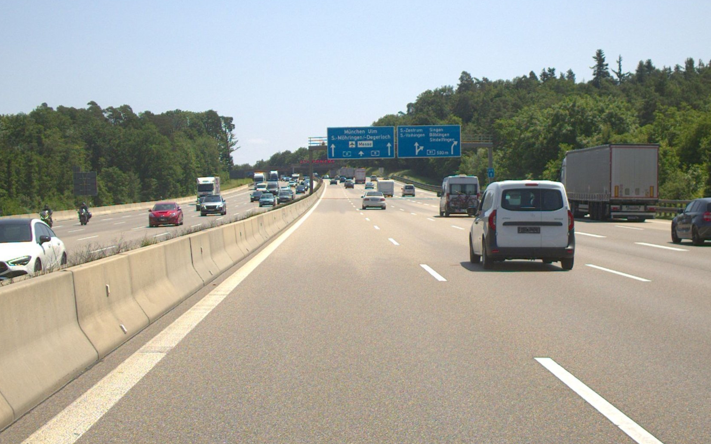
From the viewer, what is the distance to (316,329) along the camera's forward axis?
16.4 m

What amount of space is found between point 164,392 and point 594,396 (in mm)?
3259

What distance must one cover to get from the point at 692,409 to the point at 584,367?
2.60m

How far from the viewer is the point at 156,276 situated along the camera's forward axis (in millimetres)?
17740

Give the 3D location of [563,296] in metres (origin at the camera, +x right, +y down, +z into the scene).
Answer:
(3.10, 1.11, 21.96)

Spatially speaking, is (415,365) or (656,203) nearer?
(415,365)

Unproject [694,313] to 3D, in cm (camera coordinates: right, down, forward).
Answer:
(437, 117, 1905)

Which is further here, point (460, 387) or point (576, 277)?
point (576, 277)

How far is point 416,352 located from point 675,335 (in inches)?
138

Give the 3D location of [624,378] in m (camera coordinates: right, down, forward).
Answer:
(2.25, 1.31, 12.37)

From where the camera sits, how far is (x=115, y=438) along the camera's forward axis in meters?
9.15

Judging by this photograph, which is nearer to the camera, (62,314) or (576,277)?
(62,314)

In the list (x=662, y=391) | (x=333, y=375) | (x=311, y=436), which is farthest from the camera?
(x=333, y=375)

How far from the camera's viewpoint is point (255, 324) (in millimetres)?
17116

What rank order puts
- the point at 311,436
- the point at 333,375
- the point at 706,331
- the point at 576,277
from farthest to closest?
the point at 576,277 → the point at 706,331 → the point at 333,375 → the point at 311,436

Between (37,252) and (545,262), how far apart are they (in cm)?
997

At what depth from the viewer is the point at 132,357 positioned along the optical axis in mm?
13477

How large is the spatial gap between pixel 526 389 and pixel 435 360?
6.71 feet

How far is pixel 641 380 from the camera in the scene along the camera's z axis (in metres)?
12.3

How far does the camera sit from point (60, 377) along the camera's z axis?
11.1 m

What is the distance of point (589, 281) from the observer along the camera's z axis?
83.8 feet

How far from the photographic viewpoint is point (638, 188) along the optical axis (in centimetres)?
7467

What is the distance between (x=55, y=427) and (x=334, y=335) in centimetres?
665
